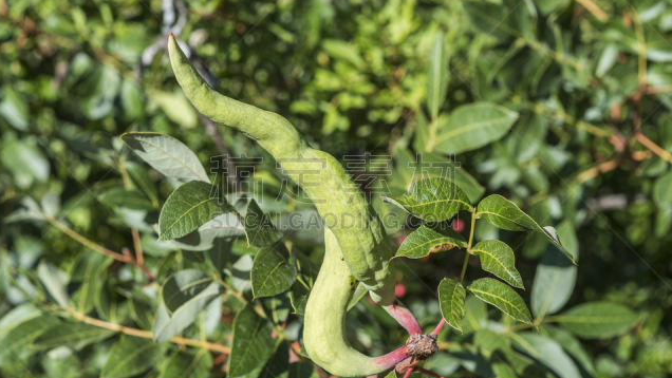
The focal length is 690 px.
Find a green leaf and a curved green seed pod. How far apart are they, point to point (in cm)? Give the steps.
Green leaf: at (514, 219), depth ≈ 24.7 cm
Curved green seed pod: at (340, 228), depth ≈ 23.8 cm
Gap across the image ≈ 6.2 cm
Depth gap = 24.7 - 23.8 = 0.9 cm
Straight-line distance = √(gap across the image² + depth gap²) = √(6.2² + 0.9²) = 6.3 cm
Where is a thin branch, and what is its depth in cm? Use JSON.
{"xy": [142, 332], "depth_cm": 33.7}
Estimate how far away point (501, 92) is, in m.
0.41
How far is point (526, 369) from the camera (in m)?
0.32
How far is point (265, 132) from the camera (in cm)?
24.7
